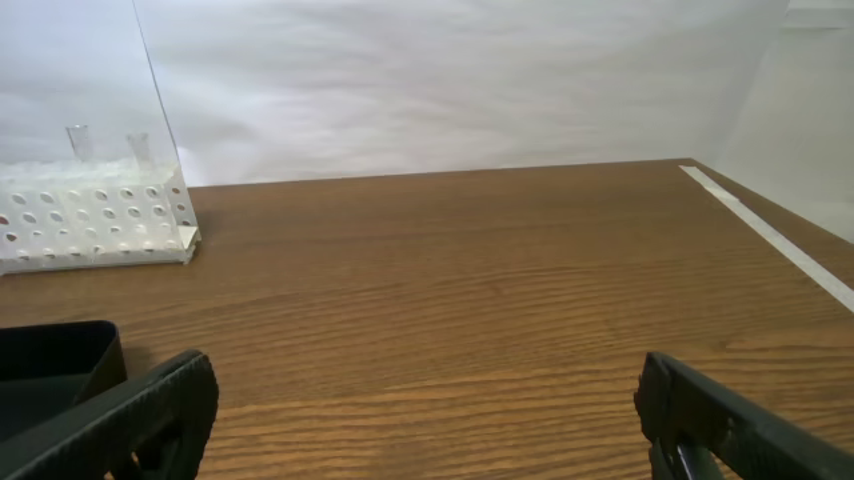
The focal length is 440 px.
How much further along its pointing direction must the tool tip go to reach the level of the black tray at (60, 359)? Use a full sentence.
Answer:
The along-axis distance from the fingertips to the black tray at (60, 359) works out to 124mm.
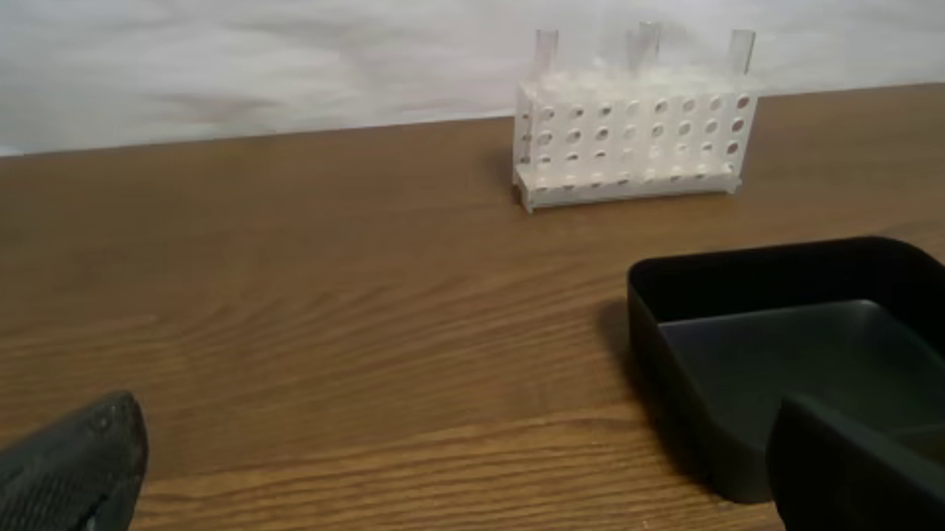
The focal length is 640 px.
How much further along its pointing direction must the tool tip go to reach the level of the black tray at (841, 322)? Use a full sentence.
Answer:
The along-axis distance from the fingertips to the black tray at (841, 322) works out to 242mm.
